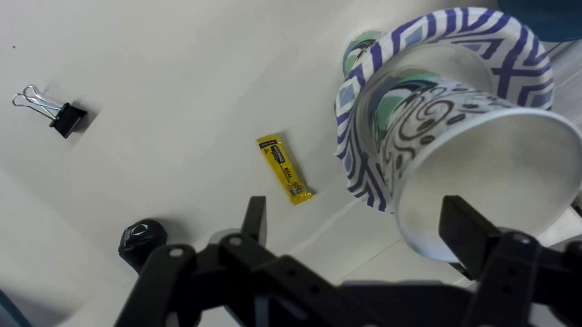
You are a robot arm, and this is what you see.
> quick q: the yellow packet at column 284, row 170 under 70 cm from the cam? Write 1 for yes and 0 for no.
1
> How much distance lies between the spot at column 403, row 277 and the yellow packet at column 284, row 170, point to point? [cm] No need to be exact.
~32 cm.
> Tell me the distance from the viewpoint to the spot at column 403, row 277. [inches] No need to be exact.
~23 in.
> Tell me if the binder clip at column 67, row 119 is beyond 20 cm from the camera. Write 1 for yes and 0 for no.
1
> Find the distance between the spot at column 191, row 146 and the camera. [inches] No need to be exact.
~15 in.
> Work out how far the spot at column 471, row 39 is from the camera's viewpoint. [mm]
~209 mm.
